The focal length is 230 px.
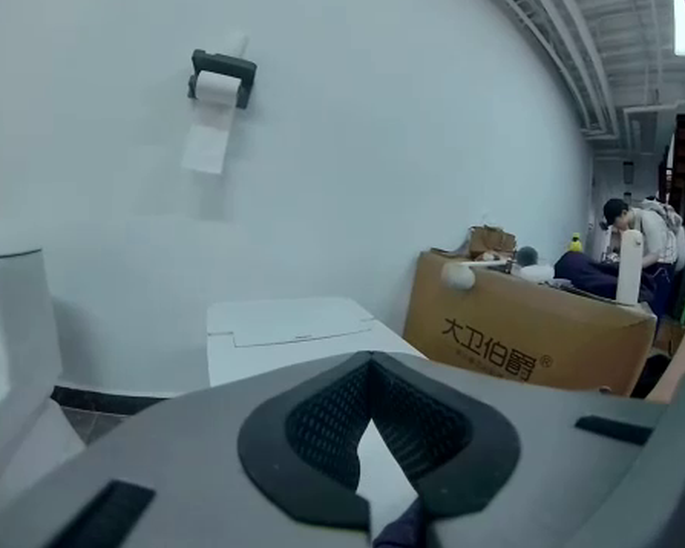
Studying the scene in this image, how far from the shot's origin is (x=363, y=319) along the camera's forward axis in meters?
0.583

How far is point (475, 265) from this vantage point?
26.56 inches

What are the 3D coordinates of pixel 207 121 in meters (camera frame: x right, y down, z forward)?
(-0.343, -0.358, 0.458)

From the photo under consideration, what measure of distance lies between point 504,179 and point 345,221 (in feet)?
3.426

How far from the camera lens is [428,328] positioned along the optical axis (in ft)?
2.722

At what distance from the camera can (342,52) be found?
0.548 meters

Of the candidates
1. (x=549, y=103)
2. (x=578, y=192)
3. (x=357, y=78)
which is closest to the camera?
(x=357, y=78)

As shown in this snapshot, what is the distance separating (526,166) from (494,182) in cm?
48.5

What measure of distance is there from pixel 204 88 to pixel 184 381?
0.817 m

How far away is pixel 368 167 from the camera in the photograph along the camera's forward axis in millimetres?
709

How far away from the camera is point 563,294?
1.356ft

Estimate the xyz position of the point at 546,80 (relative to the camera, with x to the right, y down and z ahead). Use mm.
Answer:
(1742, -1650, 1102)

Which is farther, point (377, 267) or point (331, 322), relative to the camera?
point (377, 267)

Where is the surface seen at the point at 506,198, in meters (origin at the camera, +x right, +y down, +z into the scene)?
(0.962, -0.430, 1.104)

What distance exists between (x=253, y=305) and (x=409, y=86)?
91.5cm

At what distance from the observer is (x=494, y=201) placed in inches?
41.45

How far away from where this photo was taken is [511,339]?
53.7cm

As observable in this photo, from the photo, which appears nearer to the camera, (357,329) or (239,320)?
(239,320)

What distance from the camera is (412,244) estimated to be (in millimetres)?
873

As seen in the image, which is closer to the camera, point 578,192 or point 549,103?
point 549,103

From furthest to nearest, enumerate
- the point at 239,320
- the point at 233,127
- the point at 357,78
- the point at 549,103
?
the point at 549,103, the point at 357,78, the point at 233,127, the point at 239,320

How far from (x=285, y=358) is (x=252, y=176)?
0.472 m

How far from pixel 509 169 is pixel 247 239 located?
142.3 centimetres
